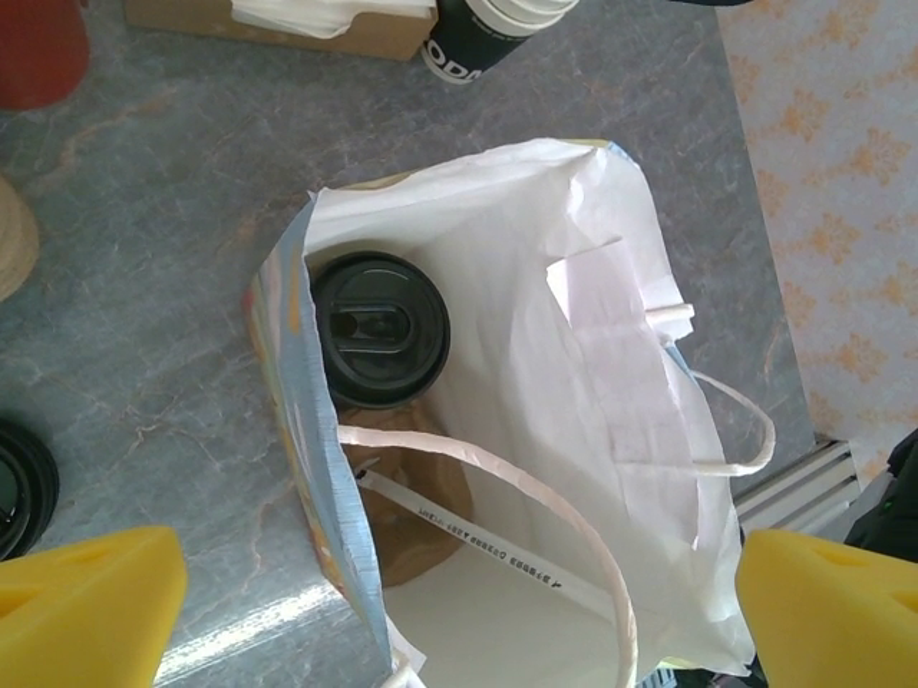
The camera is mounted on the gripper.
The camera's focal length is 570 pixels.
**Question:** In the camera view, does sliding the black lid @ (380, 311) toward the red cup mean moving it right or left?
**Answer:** Left

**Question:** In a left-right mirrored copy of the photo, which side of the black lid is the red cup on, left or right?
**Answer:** Right

